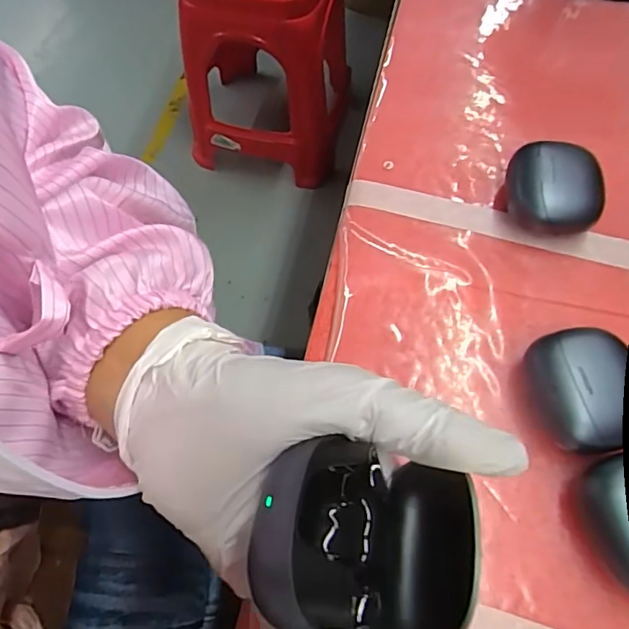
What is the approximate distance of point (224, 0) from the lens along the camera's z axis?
0.969m

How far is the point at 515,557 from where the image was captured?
0.230 m

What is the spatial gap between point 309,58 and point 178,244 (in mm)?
931

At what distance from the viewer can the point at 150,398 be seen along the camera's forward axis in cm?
18.3

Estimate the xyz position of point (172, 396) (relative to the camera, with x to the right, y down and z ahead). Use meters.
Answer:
(-0.046, 0.027, 0.173)

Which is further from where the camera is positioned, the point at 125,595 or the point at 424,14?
the point at 424,14

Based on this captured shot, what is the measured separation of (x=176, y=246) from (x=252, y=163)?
110.6cm

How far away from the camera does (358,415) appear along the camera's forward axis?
0.532ft

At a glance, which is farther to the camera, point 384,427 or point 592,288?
point 592,288

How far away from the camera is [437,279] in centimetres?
29.1

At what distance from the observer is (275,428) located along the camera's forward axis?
16.0 cm

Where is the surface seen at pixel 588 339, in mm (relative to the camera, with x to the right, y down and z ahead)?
(128, 12, 248)

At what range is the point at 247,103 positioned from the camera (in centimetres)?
149.6

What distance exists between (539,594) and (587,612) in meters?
0.020

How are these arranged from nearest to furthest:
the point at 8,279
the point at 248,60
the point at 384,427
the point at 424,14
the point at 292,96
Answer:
the point at 384,427, the point at 8,279, the point at 424,14, the point at 292,96, the point at 248,60

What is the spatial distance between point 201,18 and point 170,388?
1.013 m

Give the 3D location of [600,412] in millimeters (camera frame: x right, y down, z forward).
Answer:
(125, 43, 232)

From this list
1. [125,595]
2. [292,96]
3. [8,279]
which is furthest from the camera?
[292,96]

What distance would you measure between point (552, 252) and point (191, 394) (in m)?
0.225

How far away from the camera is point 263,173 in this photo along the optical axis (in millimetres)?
1292

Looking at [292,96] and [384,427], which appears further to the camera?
[292,96]

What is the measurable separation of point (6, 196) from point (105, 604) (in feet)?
0.683

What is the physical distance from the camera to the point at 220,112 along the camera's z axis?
4.947ft
